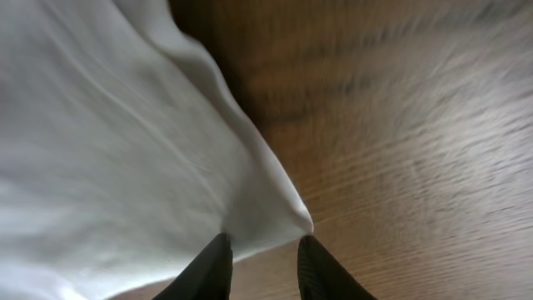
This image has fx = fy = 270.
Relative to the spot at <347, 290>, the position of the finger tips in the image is higher.
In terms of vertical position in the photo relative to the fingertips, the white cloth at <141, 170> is further up.
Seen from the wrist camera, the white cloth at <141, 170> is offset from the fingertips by 4cm left.
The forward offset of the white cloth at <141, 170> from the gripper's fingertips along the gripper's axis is 1cm.
